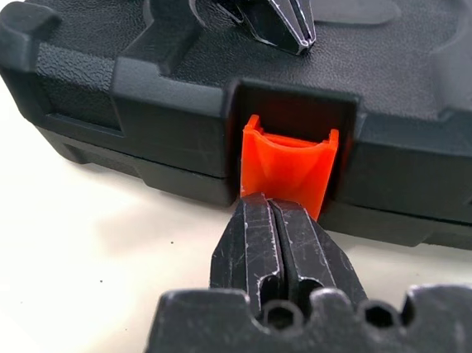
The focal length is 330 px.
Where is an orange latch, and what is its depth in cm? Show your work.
Location: (288, 161)
Edge pixels: (241, 159), (330, 175)
Apparent size = sqrt((330 - 241)^2 + (175 - 159)^2) = 90 px
Real size ≈ 2.7 cm
Distance from the camera = focal length * real size / apparent size = 330 * 2.7 / 90 = 9.9 cm
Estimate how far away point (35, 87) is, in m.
0.11
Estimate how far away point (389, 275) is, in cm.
11.7
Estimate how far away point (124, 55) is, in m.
0.10
